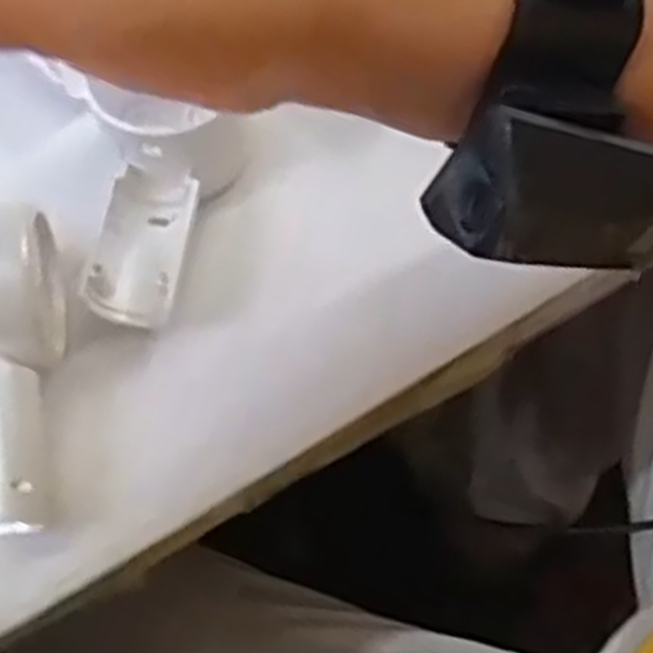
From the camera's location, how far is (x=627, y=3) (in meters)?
0.253

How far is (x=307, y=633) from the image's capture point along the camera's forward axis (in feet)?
1.796

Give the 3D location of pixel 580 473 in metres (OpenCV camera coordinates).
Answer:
(0.225, 0.130, 0.944)

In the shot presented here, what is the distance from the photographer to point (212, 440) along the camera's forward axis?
37.9 cm

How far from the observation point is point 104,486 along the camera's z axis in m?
0.373

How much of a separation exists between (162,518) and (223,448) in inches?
1.29

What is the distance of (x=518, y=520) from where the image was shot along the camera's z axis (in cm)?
96.5

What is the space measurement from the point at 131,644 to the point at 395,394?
25.9 cm

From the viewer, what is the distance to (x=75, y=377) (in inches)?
15.20

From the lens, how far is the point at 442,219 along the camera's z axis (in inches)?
9.79

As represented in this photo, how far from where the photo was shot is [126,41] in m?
0.201

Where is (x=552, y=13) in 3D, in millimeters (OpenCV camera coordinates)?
(53, -73, 246)

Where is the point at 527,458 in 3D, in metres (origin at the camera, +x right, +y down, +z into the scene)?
(0.179, 0.118, 0.945)

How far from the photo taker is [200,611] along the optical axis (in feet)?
1.860
